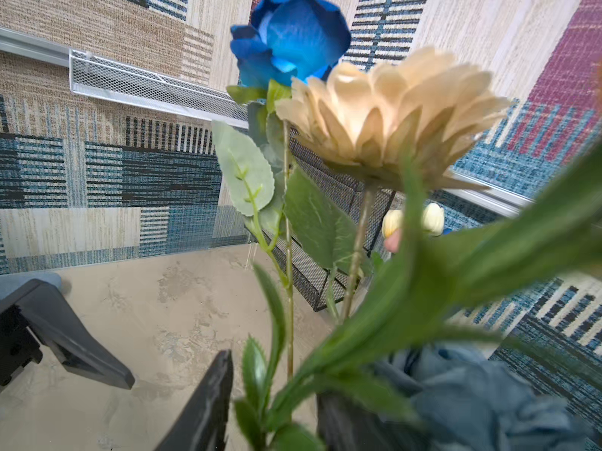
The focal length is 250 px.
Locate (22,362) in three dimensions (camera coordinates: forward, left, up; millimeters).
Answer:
(152, 188, -87)

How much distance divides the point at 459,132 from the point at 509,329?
45.7 centimetres

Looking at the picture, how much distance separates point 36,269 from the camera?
20.50 inches

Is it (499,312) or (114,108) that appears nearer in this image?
(499,312)

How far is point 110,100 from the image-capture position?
1.314 feet

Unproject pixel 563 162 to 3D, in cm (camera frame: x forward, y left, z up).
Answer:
(37.0, -33.9, 7.7)

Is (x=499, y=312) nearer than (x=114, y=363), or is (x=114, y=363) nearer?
(x=114, y=363)

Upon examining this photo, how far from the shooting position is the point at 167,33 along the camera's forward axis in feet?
1.609

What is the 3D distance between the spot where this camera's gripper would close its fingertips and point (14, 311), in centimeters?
16.5

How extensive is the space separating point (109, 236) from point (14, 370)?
538mm

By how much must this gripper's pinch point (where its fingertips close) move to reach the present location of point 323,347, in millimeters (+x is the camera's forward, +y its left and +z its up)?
(0, -19, 8)

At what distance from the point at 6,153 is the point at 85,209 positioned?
6.35 inches

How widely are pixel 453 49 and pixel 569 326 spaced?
1.364 feet

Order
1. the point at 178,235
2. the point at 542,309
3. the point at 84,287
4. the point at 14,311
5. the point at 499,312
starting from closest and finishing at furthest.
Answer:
the point at 14,311 → the point at 542,309 → the point at 499,312 → the point at 84,287 → the point at 178,235

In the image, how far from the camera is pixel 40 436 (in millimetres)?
283

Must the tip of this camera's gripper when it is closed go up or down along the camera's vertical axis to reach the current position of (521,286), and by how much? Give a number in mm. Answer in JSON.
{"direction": "up", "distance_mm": 34}

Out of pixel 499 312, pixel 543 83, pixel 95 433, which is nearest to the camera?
pixel 95 433

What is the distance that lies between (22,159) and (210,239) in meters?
0.469

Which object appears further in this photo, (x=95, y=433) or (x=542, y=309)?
(x=542, y=309)

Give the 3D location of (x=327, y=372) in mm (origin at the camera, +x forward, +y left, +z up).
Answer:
(84, -8, -44)

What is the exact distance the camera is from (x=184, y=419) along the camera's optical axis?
0.201ft

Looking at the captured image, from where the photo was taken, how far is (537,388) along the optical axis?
41.1cm

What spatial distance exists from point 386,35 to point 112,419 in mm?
757

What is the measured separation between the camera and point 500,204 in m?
0.386

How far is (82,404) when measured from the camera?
12.72 inches

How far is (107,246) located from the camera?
0.599 metres

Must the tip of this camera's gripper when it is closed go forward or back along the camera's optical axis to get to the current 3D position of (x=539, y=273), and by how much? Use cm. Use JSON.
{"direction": "back", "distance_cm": 2.4}
